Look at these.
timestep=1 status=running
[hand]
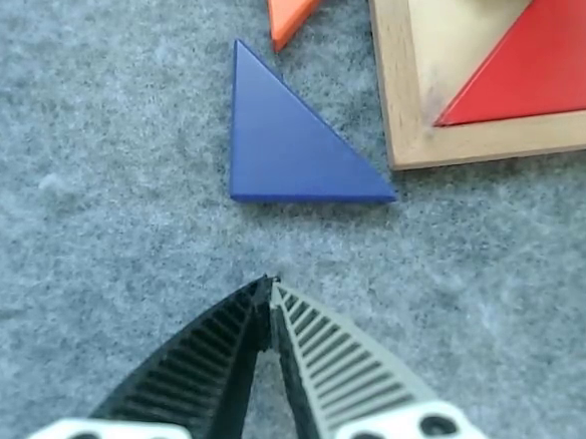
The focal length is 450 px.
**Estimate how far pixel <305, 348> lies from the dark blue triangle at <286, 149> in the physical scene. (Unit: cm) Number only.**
5.7

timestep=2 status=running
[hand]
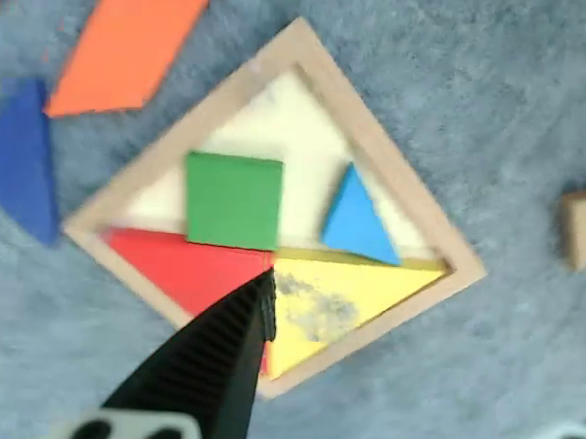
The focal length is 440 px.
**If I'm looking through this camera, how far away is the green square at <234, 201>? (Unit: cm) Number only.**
16.5

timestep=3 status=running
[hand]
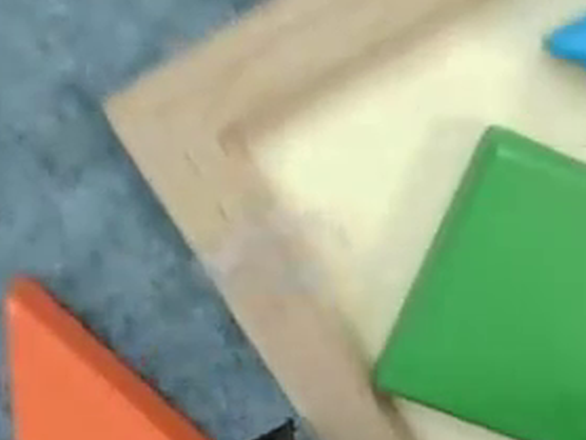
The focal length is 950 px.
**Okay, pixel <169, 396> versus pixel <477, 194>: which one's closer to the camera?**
pixel <477, 194>

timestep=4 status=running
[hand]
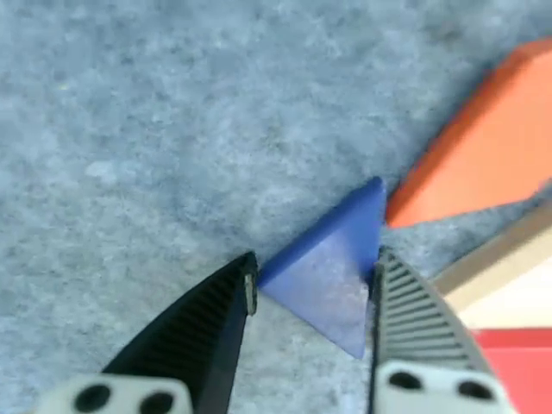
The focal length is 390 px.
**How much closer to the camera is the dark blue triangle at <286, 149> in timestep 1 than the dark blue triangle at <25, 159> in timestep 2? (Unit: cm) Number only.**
3.3

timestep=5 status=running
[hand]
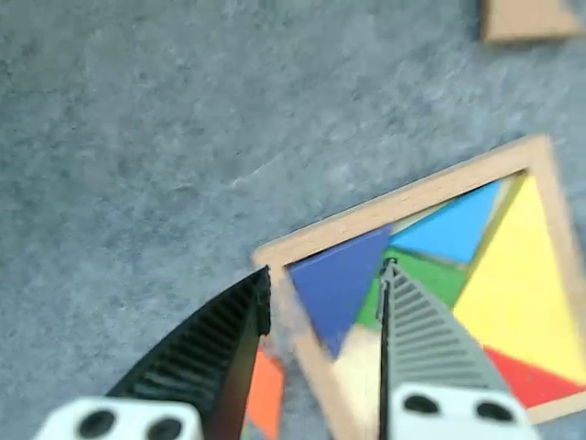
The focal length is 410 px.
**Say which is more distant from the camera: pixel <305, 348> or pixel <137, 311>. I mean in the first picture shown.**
pixel <137, 311>

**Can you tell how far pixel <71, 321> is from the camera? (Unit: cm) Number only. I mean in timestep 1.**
13.5

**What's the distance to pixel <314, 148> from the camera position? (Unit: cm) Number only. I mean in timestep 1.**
12.8

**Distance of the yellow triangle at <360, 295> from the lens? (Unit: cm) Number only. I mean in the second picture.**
18.3

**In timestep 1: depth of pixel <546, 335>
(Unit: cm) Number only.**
12.9

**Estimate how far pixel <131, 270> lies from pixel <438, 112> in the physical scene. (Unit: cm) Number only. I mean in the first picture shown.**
10.2

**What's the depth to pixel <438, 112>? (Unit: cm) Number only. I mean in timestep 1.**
13.1

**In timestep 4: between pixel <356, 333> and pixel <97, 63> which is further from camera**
pixel <356, 333>

